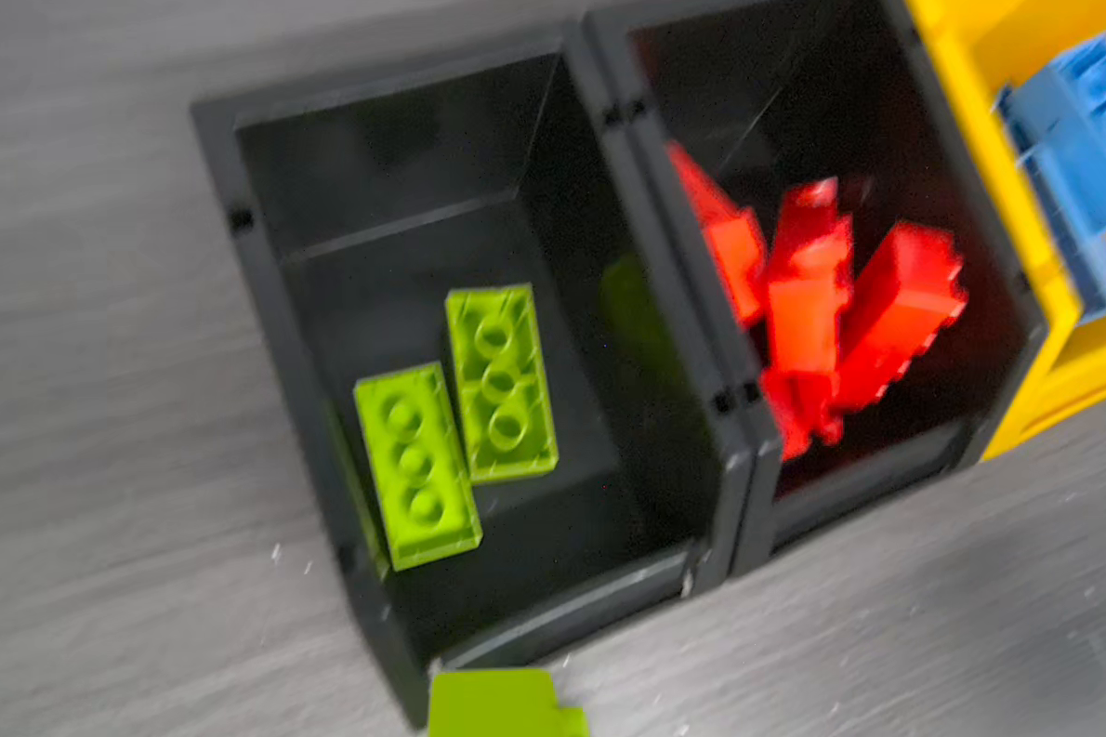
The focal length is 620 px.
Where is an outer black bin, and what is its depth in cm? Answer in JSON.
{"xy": [410, 181], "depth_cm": 22.7}
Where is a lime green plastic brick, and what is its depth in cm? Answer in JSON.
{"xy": [428, 518], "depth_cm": 22.9}
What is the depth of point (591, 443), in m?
0.253
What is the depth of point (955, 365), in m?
0.227
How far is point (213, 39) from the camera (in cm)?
25.7
